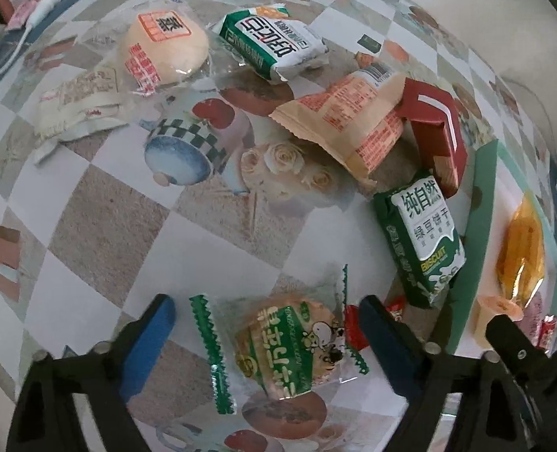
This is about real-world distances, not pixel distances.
Q: For the log: distance between the spot at pixel (129, 133) and the spot at pixel (181, 112)?
A: 0.035 meters.
Q: dist the spot at pixel (360, 209) to the spot at pixel (324, 172)?
A: 0.030 meters.
Q: quick check: the spot at pixel (360, 209) or the spot at pixel (309, 316) closer to cam?
A: The spot at pixel (309, 316).
Q: What is the depth value of the spot at pixel (324, 172)?
A: 0.139 meters.
Q: So is the spot at pixel (181, 112) further from the camera than 0.07 meters, would you say?
A: Yep.
Q: Find the depth of the spot at pixel (220, 29).
A: 0.123 meters.
Q: The spot at pixel (129, 133) is how far from the camera?
A: 0.121 meters.
